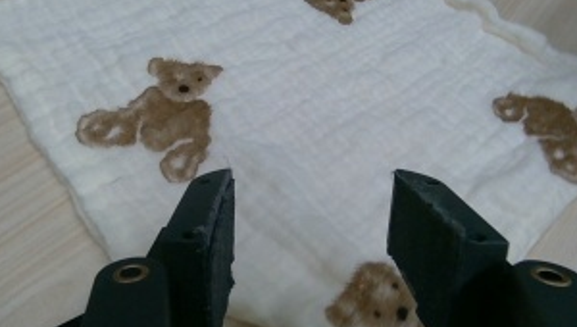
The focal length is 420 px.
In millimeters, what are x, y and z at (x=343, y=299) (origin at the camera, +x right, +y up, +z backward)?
(22, -54, -164)

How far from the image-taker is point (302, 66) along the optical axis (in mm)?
241

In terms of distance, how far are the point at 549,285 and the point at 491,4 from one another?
288mm

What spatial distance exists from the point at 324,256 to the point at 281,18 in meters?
0.16

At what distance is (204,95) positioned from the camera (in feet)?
0.72

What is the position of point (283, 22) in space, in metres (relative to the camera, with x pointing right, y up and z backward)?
(-0.003, 0.088, -0.263)

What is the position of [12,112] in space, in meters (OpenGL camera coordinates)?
(-0.134, 0.025, -0.199)

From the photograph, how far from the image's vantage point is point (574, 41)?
287 mm

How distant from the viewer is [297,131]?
0.696 feet

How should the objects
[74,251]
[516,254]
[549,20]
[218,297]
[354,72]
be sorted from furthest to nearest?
[549,20] > [354,72] > [516,254] > [74,251] > [218,297]

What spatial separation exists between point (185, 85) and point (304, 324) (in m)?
0.14

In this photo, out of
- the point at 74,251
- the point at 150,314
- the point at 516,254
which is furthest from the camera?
the point at 516,254

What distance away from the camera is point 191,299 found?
0.240 ft

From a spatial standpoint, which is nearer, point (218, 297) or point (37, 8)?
point (218, 297)

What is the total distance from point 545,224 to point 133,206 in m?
0.19

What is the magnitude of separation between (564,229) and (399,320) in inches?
3.81

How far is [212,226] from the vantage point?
0.265ft

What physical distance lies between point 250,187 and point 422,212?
4.40 inches

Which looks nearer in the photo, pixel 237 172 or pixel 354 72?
pixel 237 172

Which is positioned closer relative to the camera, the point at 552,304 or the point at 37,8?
the point at 552,304

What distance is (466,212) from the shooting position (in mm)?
82

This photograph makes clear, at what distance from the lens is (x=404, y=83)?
242 millimetres

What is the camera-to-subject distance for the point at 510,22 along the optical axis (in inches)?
11.43
